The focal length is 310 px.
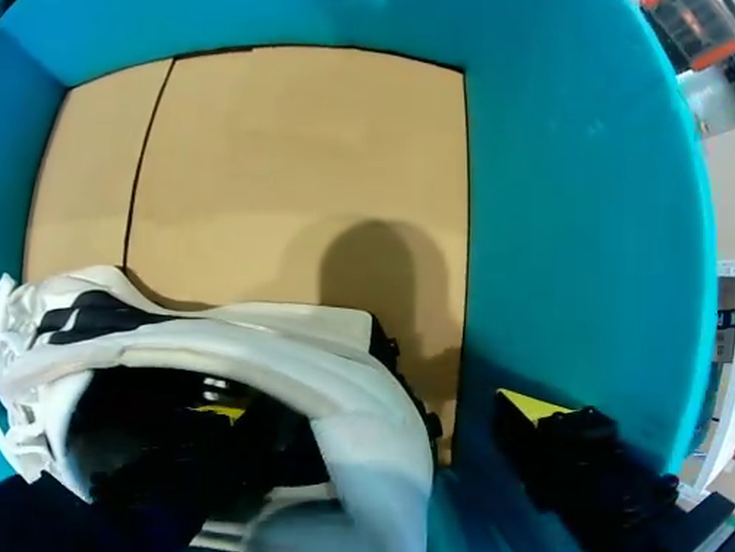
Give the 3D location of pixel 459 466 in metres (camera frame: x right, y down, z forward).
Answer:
(0.053, 0.113, 0.152)

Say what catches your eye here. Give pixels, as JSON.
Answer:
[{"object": "white shoe", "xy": [265, 363]}]

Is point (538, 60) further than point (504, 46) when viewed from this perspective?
No

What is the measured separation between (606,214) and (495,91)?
4.12 inches

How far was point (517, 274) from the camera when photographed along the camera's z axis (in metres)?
0.12

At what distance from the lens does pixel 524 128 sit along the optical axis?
0.11 m

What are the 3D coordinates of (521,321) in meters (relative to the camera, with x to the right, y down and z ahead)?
(0.063, 0.019, 0.114)

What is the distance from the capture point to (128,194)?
0.15 meters

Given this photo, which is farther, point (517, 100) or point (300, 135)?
point (300, 135)

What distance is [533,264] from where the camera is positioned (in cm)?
10.8

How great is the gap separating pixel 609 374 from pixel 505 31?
166 mm

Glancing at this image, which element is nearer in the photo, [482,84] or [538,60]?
[538,60]

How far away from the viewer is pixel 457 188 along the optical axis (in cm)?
17.1

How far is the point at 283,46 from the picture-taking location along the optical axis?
161 millimetres

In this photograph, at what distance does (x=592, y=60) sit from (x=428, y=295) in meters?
0.14

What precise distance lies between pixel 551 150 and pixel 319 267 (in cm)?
12.4

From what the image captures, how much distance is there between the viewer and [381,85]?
0.549 feet

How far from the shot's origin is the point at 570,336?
84 mm
